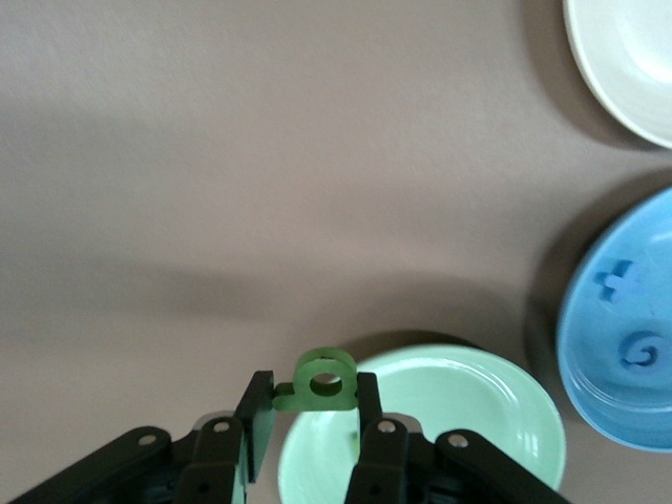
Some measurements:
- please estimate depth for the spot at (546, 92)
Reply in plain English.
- Relative to the camera, the spot at (546, 92) sits at a depth of 240 mm.
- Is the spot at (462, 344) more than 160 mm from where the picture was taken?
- Yes
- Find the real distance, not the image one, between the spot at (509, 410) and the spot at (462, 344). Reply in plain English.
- The direct distance between the spot at (509, 410) and the spot at (462, 344) works out to 61 mm.
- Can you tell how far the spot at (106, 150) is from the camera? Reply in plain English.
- The spot at (106, 150) appears at a camera distance of 232 mm.
